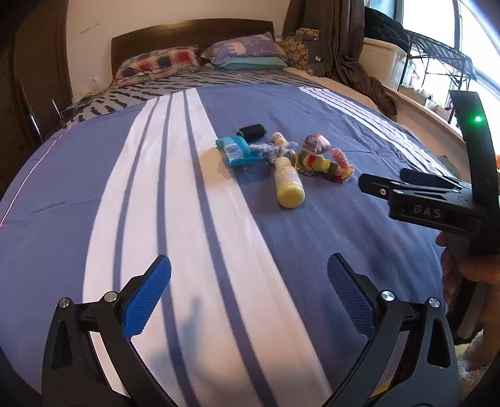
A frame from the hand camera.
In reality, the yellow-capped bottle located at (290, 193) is 0.03m wide.
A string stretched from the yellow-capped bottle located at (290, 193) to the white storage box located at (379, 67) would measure 1.33m.
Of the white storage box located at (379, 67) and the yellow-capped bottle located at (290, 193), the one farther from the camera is the white storage box.
